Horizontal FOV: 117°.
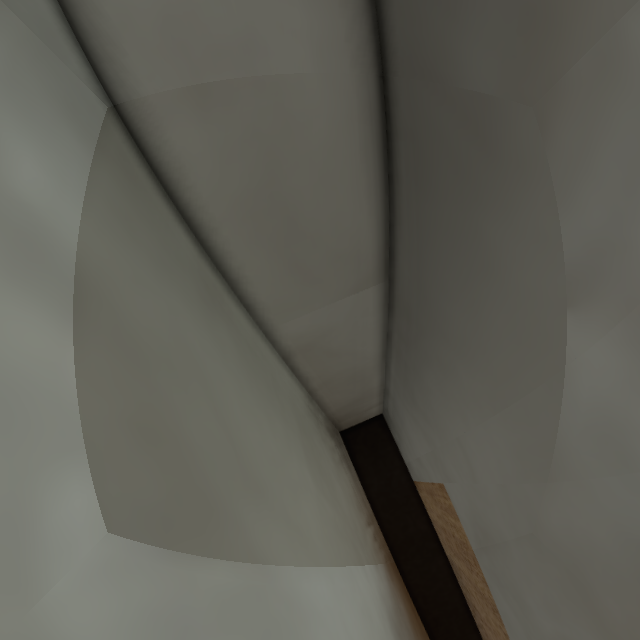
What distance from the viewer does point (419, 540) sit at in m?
1.486

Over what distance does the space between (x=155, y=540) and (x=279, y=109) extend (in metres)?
0.397

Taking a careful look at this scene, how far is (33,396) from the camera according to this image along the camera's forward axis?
7.8 cm

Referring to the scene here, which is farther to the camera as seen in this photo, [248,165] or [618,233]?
[248,165]

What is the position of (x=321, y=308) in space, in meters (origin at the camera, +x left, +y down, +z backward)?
(-0.003, -0.025, -0.678)

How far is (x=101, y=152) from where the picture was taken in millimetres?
185

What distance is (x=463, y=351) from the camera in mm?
443

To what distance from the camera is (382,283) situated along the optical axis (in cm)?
68.4

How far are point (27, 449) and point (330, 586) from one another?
1.212 feet

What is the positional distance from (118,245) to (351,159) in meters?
0.329

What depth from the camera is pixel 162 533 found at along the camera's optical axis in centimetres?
11.1

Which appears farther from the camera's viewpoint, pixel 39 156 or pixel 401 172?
pixel 401 172

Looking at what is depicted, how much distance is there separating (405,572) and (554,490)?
1.722m

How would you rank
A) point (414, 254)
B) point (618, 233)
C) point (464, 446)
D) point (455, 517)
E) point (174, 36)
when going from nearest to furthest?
point (618, 233)
point (174, 36)
point (414, 254)
point (464, 446)
point (455, 517)

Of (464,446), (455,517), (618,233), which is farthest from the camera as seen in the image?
(455,517)

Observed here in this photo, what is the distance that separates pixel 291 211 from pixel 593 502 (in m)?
0.535

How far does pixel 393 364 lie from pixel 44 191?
994mm

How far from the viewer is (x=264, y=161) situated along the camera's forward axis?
0.356m

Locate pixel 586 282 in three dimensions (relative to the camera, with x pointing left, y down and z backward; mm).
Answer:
(-196, -28, -171)

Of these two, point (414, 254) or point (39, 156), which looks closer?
point (39, 156)

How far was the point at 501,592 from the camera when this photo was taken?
0.556 meters

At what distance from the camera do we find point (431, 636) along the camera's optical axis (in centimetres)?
112.8

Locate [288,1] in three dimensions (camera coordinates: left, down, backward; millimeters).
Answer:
(31, -317, -197)
